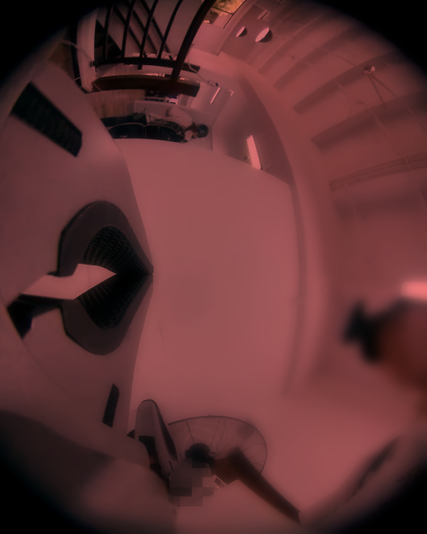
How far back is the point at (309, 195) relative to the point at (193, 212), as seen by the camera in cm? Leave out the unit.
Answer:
44.0
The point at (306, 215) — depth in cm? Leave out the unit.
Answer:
94.3
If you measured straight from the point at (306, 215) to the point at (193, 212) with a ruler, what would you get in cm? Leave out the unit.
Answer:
104.3
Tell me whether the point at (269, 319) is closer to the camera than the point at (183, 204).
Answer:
nope
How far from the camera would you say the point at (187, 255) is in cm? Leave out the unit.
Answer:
56.8
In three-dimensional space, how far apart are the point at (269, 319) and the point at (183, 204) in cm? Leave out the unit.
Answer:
88.7
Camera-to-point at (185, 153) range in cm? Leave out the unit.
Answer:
54.5
